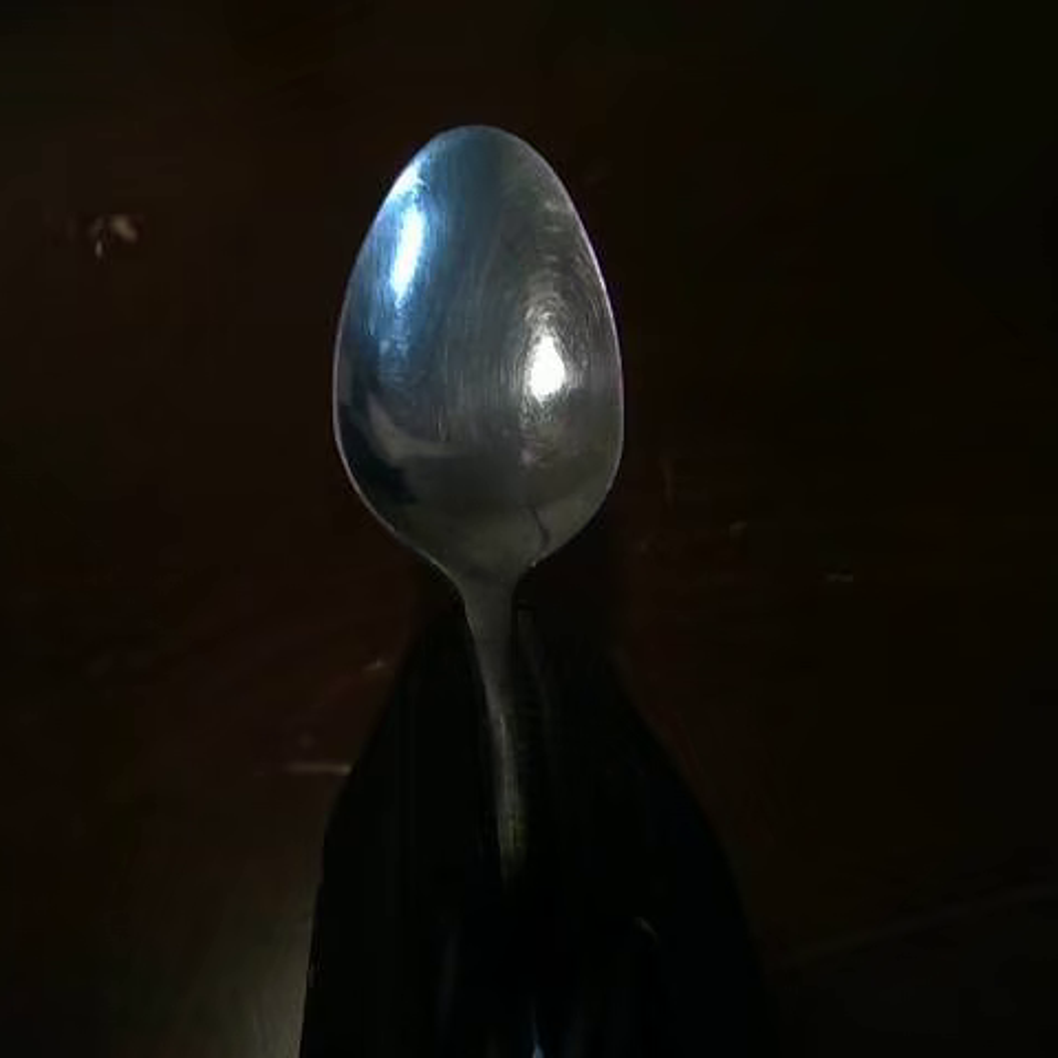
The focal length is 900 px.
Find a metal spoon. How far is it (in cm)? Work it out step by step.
Location: (479, 406)
Edge pixels: (372, 509), (603, 498)
Size in pixels = √((603 − 372)² + (509 − 498)²) = 231 px
True size ≈ 3.1 cm
Depth = focal length × true size ÷ size in pixels = 900 × 3.1 ÷ 231 = 12.1 cm
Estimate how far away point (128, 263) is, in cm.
24.1
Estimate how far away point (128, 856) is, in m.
0.149
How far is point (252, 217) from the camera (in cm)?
24.7
